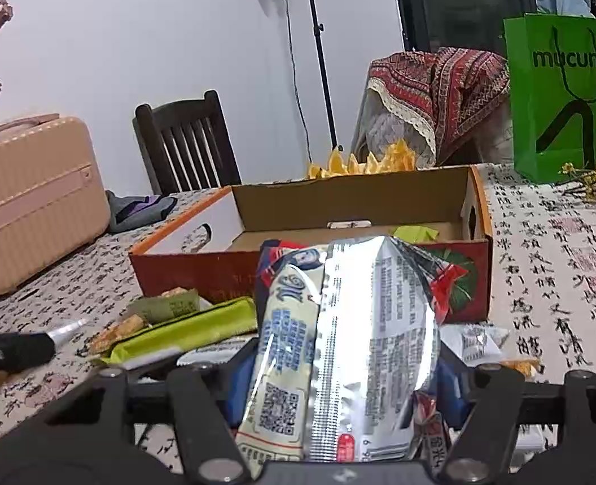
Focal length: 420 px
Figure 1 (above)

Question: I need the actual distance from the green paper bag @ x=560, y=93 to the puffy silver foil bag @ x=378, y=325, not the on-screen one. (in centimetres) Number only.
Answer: 59.8

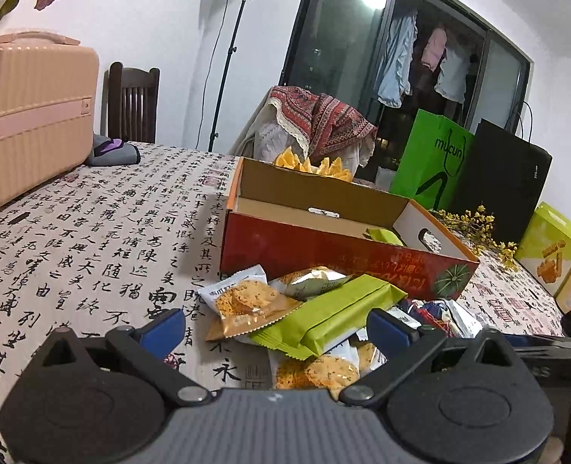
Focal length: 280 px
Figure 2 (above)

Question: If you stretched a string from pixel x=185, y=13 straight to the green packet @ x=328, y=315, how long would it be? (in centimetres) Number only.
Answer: 161.4

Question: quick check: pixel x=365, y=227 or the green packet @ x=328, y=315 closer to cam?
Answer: green packet @ x=328, y=315

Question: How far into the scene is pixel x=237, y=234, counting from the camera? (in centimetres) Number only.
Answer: 26.6

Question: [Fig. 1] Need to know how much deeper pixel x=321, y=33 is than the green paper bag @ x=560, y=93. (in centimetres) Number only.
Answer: 123.3

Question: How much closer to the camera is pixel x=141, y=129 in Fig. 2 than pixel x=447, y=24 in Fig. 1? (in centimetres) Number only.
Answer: 83.0

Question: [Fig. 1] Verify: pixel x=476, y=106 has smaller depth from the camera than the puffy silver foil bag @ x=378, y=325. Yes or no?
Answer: No.

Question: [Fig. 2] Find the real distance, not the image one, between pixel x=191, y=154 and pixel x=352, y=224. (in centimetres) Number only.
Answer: 43.4

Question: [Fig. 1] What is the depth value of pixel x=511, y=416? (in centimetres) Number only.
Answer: 6.7

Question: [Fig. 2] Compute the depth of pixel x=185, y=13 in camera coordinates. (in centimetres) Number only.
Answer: 110.4

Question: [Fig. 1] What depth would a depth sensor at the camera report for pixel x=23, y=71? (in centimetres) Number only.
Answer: 70.5

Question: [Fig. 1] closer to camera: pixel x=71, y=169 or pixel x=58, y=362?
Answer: pixel x=58, y=362

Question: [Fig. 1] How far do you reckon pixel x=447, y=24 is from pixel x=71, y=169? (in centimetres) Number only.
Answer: 188.4

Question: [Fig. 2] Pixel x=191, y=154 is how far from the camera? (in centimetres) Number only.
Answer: 67.3

